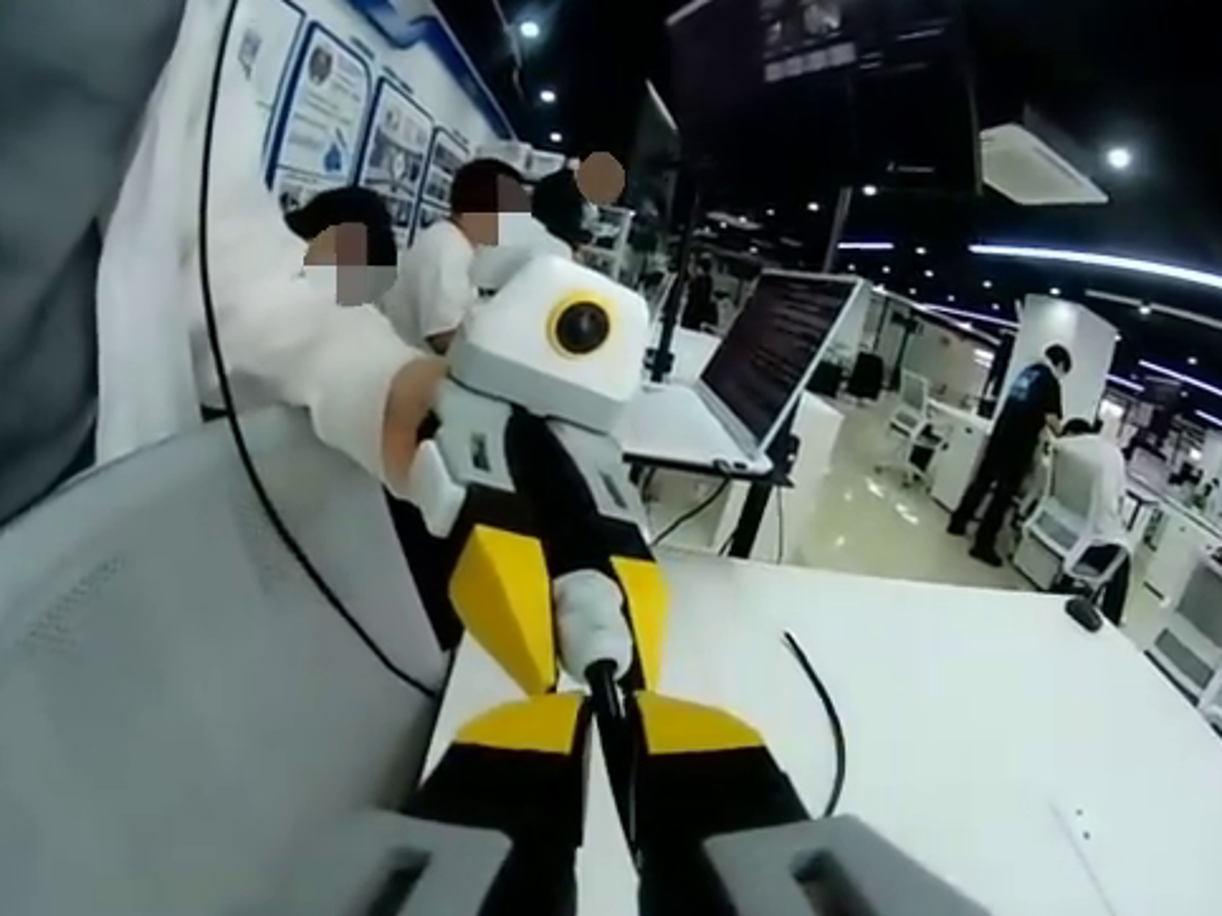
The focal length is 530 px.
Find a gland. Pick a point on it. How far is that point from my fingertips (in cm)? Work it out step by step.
Where the fingertips would meet: at (632, 702), depth ≈ 12.5 cm
Gland: at (593, 638), depth ≈ 12.9 cm
Ahead = object depth − fingertip depth = 12.9 − 12.5 = 0.4 cm
Right of the fingertips ≈ -1.0 cm
Down from the fingertips ≈ -1.7 cm
Total distance = √(ahead² + right² + down²) = √(0.4² + (-1.0)² + (-1.7)²) = 2.0 cm
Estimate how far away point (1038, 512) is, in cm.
214.3
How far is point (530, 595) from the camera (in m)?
0.135
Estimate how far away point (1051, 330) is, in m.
4.198
